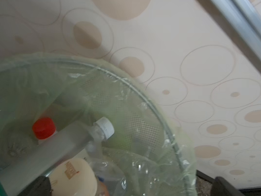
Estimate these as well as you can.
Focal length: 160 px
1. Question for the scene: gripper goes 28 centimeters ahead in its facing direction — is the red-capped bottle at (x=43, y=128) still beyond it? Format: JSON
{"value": false}
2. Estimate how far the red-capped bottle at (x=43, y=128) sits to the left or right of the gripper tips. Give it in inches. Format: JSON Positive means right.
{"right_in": -5}
